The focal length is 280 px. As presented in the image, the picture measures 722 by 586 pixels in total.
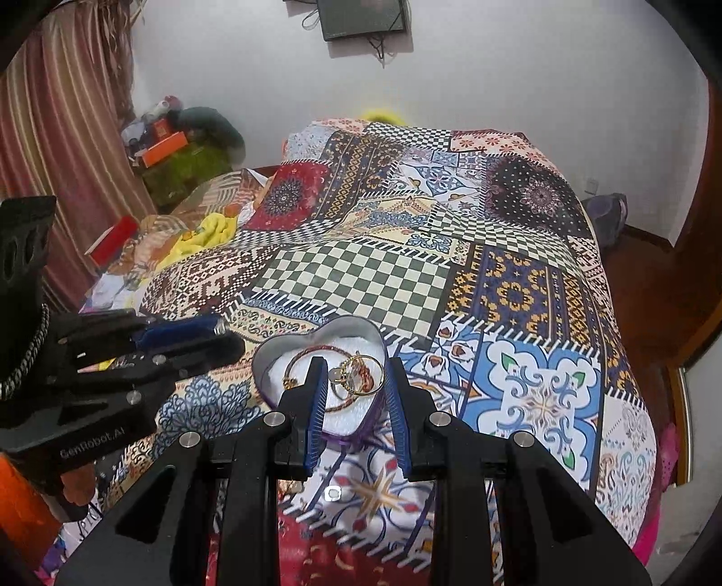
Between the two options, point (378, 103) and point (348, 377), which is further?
point (378, 103)

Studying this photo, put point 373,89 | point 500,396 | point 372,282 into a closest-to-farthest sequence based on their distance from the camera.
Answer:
point 500,396, point 372,282, point 373,89

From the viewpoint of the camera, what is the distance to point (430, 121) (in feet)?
3.80

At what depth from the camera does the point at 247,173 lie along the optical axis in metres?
0.97

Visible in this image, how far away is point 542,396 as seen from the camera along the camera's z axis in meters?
0.18

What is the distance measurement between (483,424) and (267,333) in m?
0.21

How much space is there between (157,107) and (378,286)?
1894mm

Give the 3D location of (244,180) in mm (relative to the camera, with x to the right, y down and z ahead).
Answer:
(-423, -469, 975)

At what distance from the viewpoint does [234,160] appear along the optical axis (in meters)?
1.61

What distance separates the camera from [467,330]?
235mm

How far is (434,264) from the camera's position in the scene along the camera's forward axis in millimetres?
290

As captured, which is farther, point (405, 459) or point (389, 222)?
point (389, 222)

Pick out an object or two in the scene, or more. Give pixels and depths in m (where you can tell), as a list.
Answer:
- dark screen (361,18)
- bed (519,279): 0.268 m

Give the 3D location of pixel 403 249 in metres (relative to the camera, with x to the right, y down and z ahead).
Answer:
(0.058, -0.056, 0.308)

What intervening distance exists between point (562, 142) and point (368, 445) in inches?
62.77

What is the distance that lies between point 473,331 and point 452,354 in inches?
1.31

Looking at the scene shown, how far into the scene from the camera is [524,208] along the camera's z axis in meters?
0.48

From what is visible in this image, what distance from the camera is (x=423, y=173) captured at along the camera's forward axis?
1.791 feet
